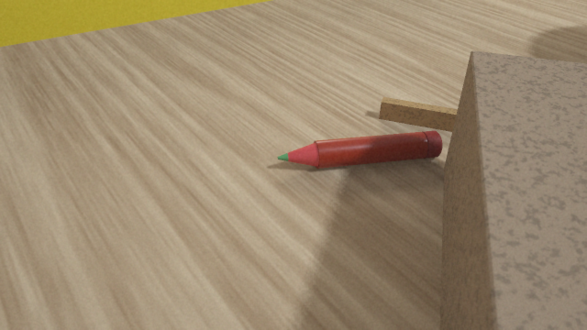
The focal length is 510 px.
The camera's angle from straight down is 56°.
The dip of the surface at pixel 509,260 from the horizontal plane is 0°.
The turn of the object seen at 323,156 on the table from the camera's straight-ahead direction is 77°.
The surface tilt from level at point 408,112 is 89°.
